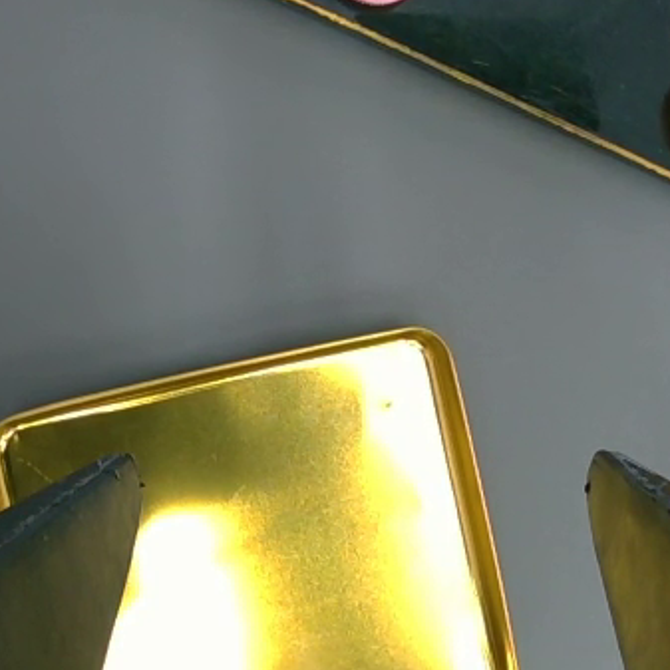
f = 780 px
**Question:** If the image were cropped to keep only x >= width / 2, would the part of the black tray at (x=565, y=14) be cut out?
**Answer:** no

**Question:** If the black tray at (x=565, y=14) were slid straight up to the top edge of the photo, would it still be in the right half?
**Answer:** yes

